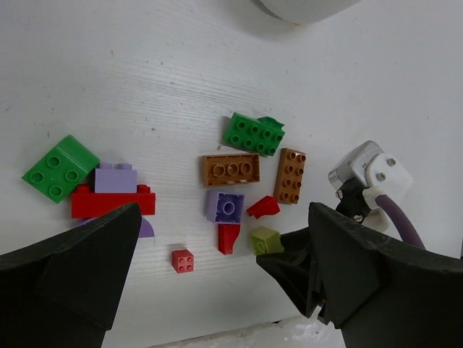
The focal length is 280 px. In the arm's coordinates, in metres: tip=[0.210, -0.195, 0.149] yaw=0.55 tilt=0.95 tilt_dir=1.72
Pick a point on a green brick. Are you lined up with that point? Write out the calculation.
Green brick: at (61, 170)
Where the gripper would land if lowered vertically: (157, 190)
Error right in the picture ≈ -0.079 m
Error up in the picture ≈ 0.020 m
Picture right, in the arm's axes = (cos(yaw), sin(yaw)) = (cos(0.55), sin(0.55)) = (0.853, 0.523)
Picture up, in the arm's axes = (-sin(yaw), cos(yaw)) = (-0.523, 0.853)
Move = error right × picture right + error up × picture up = -0.079 × (0.853, 0.523) + 0.020 × (-0.523, 0.853) = (-0.078, -0.024) m
Target = tip + move = (0.210, -0.195) + (-0.078, -0.024) = (0.132, -0.219) m
Length of the move = √((-0.078)² + (-0.024)²) = 0.082 m
Lined up (within 0.02 m)? 0.082 ≥ 0.02, so no
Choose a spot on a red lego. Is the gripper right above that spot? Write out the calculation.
Red lego: at (89, 204)
Where the gripper would land if lowered vertically: (157, 190)
Error right in the picture ≈ -0.060 m
Error up in the picture ≈ -0.006 m
Picture right, in the arm's axes = (cos(yaw), sin(yaw)) = (cos(0.55), sin(0.55)) = (0.853, 0.523)
Picture up, in the arm's axes = (-sin(yaw), cos(yaw)) = (-0.523, 0.853)
Move = error right × picture right + error up × picture up = -0.060 × (0.853, 0.523) + (-0.006) × (-0.523, 0.853) = (-0.048, -0.036) m
Target = tip + move = (0.210, -0.195) + (-0.048, -0.036) = (0.162, -0.231) m
Length of the move = √((-0.048)² + (-0.036)²) = 0.060 m
Lined up (within 0.02 m)? 0.060 ≥ 0.02, so no
